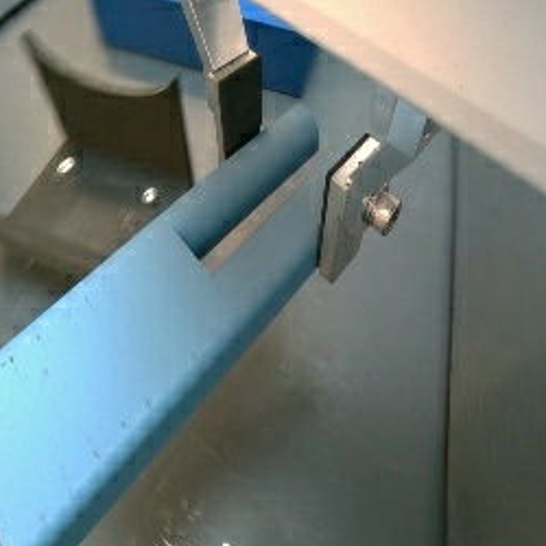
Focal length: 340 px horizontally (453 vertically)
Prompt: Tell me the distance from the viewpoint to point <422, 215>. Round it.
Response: 28 centimeters

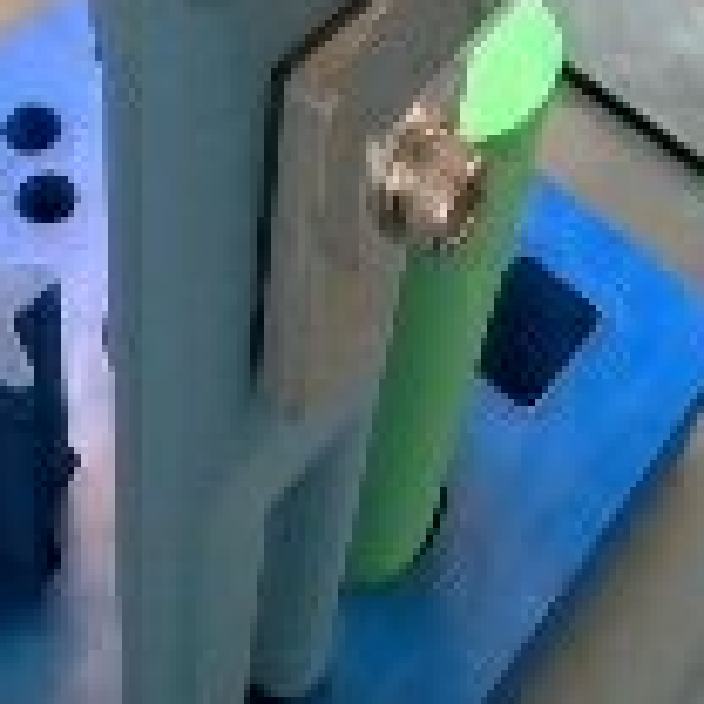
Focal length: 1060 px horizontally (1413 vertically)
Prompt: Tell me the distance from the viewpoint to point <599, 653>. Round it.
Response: 32 centimeters

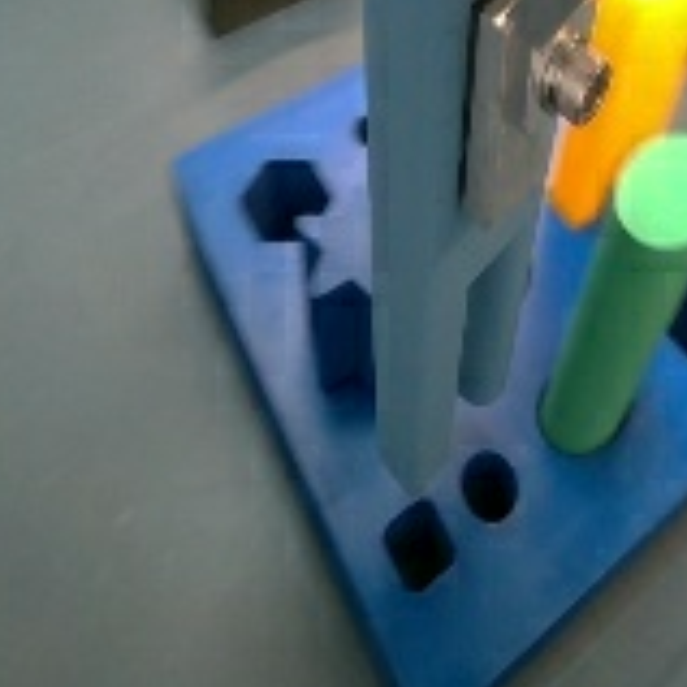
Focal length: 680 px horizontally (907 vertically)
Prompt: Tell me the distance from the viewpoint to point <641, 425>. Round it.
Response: 27 centimeters

